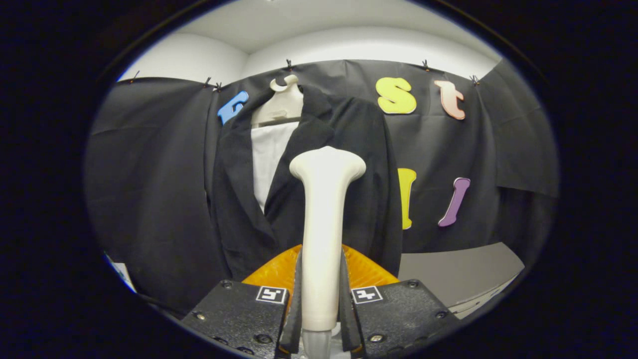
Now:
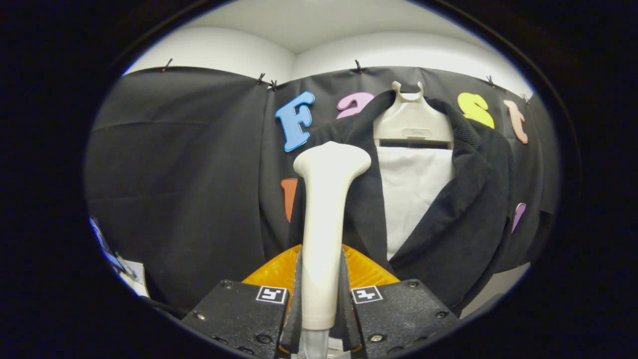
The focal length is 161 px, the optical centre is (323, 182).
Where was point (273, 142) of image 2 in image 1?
[215, 138]
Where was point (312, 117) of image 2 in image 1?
hidden
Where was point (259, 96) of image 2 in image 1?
[205, 98]
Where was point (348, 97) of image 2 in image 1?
hidden
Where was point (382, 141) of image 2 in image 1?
[260, 125]
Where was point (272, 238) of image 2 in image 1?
[217, 224]
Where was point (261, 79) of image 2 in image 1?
[207, 82]
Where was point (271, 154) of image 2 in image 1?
[214, 149]
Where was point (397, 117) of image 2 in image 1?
[270, 105]
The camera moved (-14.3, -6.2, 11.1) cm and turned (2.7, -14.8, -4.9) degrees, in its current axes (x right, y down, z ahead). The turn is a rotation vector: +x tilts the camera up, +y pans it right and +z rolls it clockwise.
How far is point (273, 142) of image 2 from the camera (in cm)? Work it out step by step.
In image 1: (215, 138)
Lens distortion: too large to triangulate
Estimated depth ≈ 84.5 cm
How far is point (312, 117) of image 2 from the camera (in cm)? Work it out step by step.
In image 1: hidden, so can't triangulate
Estimated depth ≈ 76.2 cm
